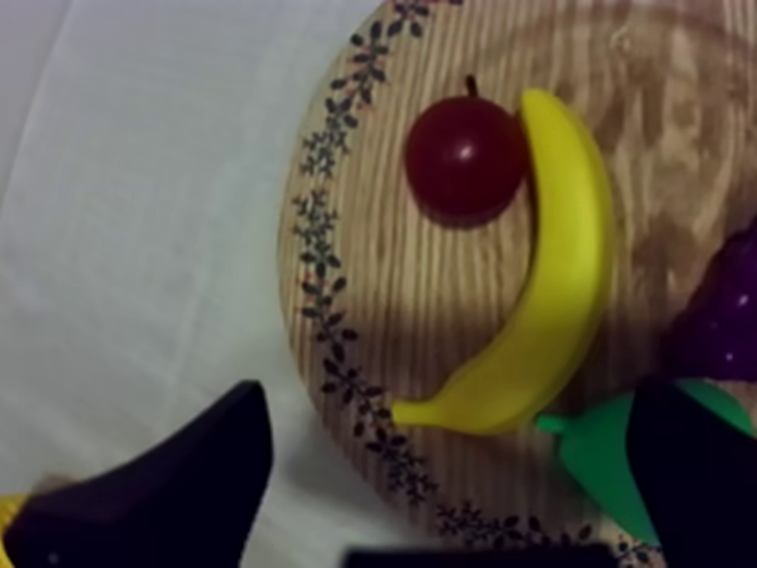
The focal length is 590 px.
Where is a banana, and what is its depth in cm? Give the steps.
Location: (503, 385)
Opposite edges: (467, 432), (591, 137)
Size in the image = √((591 - 467)² + (432 - 137)²) = 320 px
True size ≈ 13.6 cm
Distance from the camera = focal length × true size / size in the image = 590 × 13.6 / 320 = 25.1 cm
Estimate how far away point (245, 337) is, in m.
0.299
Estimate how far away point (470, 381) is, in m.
0.245
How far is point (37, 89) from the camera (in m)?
0.338
